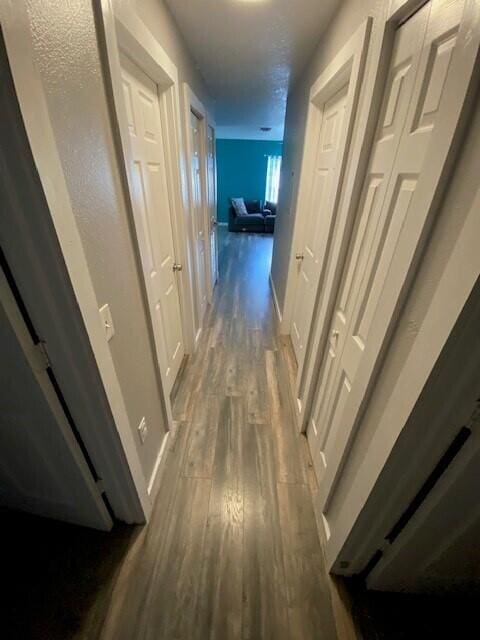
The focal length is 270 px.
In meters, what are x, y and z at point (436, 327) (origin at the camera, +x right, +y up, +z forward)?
(0.45, -0.02, 0.62)

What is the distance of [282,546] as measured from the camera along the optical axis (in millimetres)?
1268

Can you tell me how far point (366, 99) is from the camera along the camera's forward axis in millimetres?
1025

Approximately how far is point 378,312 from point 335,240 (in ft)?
1.95

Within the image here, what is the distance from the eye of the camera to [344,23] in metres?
1.29

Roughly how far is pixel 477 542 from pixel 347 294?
0.98 m

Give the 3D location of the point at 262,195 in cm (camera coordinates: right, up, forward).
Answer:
(69, 382, 826)

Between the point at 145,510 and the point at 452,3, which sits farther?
the point at 145,510

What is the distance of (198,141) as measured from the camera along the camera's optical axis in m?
2.52

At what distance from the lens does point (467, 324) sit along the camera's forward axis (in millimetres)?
562

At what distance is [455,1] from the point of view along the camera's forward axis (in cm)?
63

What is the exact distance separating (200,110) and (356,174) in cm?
194

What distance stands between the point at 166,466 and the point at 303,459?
0.83 meters

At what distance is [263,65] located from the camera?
2.13m

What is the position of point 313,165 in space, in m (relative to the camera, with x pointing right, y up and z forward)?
(0.56, 1.18, 2.06)

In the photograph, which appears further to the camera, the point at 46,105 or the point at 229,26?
the point at 229,26

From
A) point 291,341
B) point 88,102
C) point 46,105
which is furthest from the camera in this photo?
point 291,341

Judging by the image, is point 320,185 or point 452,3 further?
point 320,185

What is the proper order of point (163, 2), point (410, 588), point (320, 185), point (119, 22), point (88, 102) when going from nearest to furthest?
point (88, 102), point (119, 22), point (410, 588), point (163, 2), point (320, 185)

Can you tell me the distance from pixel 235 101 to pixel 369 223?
342 cm

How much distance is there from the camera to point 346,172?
123cm

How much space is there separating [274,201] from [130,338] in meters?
8.11

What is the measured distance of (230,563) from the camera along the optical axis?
1199 mm
